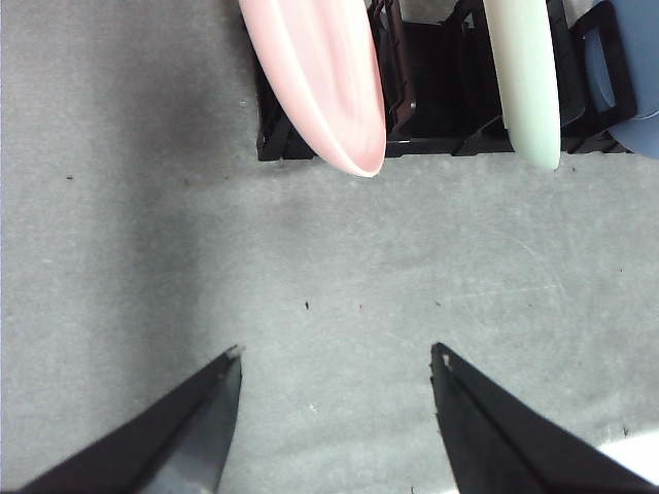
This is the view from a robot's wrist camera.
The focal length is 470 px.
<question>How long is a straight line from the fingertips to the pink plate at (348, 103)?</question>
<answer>Estimated at 26.6 cm.</answer>
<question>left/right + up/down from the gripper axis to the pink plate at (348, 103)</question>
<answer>The gripper should go 0.7 cm right and 5.0 cm up.</answer>
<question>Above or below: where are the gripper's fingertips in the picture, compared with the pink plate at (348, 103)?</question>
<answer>The gripper's fingertips appear below the pink plate at (348, 103) in the picture.</answer>
